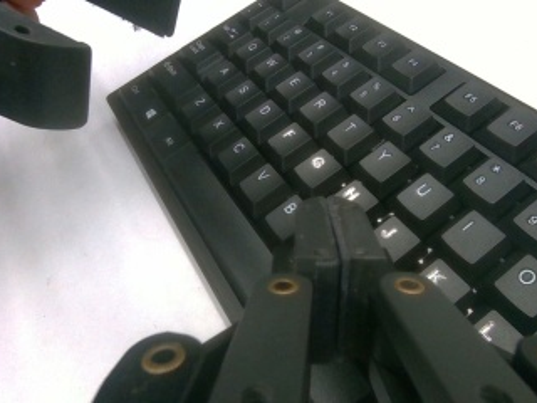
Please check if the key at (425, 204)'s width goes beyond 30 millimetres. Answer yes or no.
no

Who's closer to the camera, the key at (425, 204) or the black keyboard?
the key

